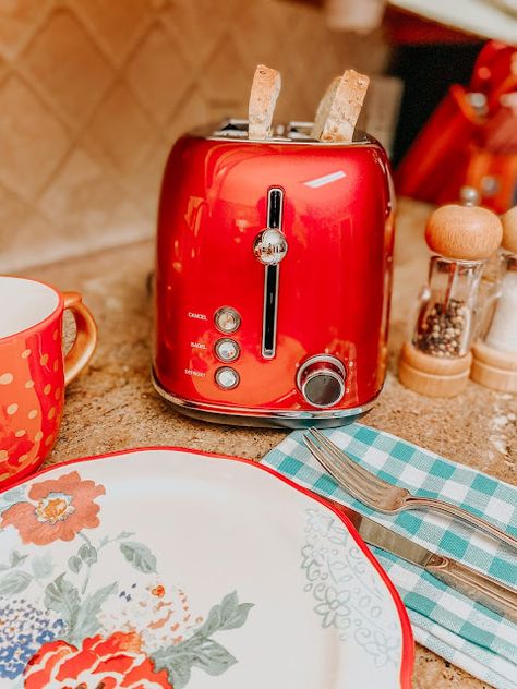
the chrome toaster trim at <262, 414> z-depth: 59.5cm
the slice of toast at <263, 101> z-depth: 57.1cm
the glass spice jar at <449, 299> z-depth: 67.5cm
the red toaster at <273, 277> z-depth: 56.4cm
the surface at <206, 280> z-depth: 57.5cm
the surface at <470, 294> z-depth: 67.4cm
